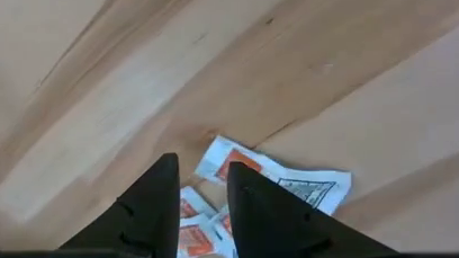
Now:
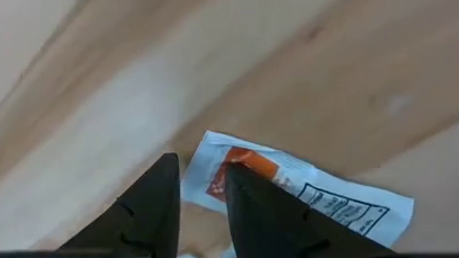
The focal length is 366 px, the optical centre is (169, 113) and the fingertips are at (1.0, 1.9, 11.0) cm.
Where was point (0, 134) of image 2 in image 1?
[46, 97]
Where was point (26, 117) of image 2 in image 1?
[66, 84]
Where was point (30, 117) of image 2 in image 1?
[69, 84]
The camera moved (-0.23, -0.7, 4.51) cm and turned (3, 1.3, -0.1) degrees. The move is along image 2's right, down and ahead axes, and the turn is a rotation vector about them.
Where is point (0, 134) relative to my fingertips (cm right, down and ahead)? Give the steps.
Match in image 1: (46, 97)
Lens distortion: small
Corrected for the turn = (46, 97) rotated by (-3, -1.3, 0.1) degrees = (37, 116)
Disparity in x = 37 - 0 = 37 px
Pixels from centre = 37 - 169 = -132 px
Depth = (focal length * move right - pixels from centre * move ahead) / disparity = (366 * (-0.23) - (-132) * 4.51) / 37 = (-84.18 - (-595.32)) / 37 = 511.14 / 37 = 13.8 cm
Right of the camera = (x - centre x) * depth / focal length = (0 - 169) * 13.8 / 366 = -6.4 cm
Down from the camera = (y - centre y) * depth / focal length = (134 - 113) * 13.8 / 366 = 0.8 cm
From the fingertips = (right, down, depth) - fingertips = (-6.4, 0.8, 13.8) - (1.0, 1.9, 11.0) = (-7.4, -1.1, 2.8) cm
Between the fingers? no
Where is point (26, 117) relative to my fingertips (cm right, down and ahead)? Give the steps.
Match in image 1: (66, 84)
Lens distortion: small
Corrected for the turn = (66, 84) rotated by (-3, -1.3, 0.1) degrees = (57, 103)
Disparity in x = 57 - 26 = 31 px
Pixels from centre = 57 - 169 = -112 px
Depth = (focal length * move right - pixels from centre * move ahead) / disparity = (366 * (-0.23) - (-112) * 4.51) / 31 = (-84.18 - (-505.12)) / 31 = 420.94 / 31 = 13.6 cm
Right of the camera = (x - centre x) * depth / focal length = (26 - 169) * 13.6 / 366 = -5.3 cm
Down from the camera = (y - centre y) * depth / focal length = (117 - 113) * 13.6 / 366 = 0.1 cm
From the fingertips = (right, down, depth) - fingertips = (-5.3, 0.1, 13.6) - (1.0, 1.9, 11.0) = (-6.3, -1.8, 2.6) cm
Between the fingers? no
